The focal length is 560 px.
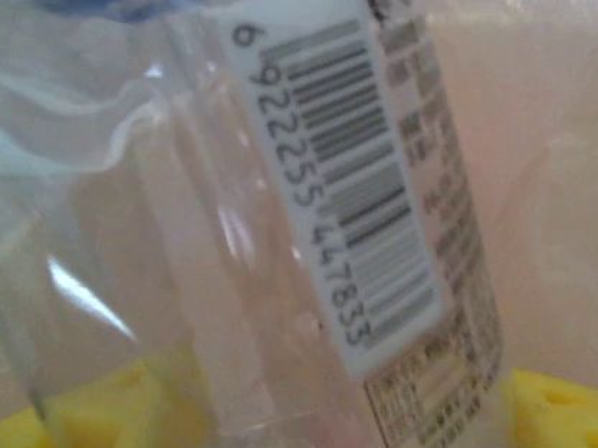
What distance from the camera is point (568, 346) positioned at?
0.821 ft

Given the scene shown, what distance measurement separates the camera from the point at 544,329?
0.829 feet

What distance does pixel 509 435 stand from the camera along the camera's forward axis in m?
0.08

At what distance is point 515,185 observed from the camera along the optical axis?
20.5 centimetres

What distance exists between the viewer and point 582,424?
68mm

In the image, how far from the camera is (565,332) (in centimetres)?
24.6

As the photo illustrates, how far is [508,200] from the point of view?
211 millimetres

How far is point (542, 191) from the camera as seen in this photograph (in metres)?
0.21

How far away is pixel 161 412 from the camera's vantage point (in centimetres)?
7.7
